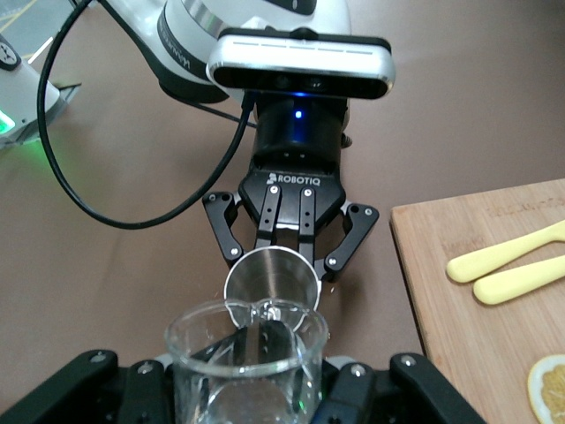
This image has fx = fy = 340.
Distance of the spot at <294, 142> from the lens?

9.5 inches.

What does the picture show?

A robot arm's gripper holds a metal cup by a clear glass, with a cutting board holding two yellow-handled utensils and a piece of citrus to the right.

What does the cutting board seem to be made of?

It seems to be made of wood.

What's the difference between how far the jigger @ <270, 282> is and how far the cup @ <247, 357> is from the camera?

3.0 inches.

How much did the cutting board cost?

Can't tell from the photo.

From the camera, how far is the spot at <460, 103>?

17.2 inches.

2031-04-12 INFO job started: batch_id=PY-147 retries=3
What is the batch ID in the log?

PY-147

